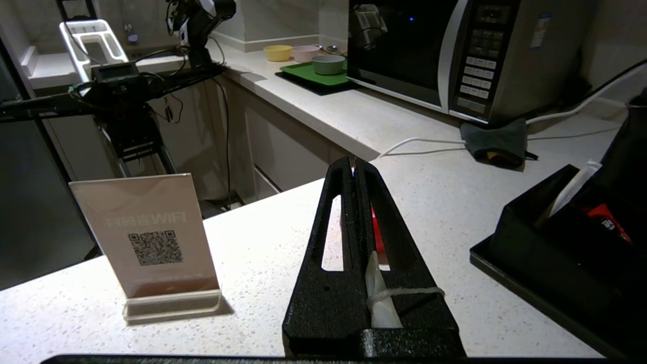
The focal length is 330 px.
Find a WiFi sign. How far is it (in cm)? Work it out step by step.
Position in the image: (149, 242)
Edge pixels: (106, 258), (205, 232)
Size in pixels = √((205 - 106)² + (258 - 232)²) = 102 px
True size ≈ 10.0 cm
Distance from the camera = focal length × true size / size in pixels = 330 × 10.0 / 102 = 32.4 cm
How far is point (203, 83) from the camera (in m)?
1.64
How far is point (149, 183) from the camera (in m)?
0.29
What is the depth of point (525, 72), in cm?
67.8
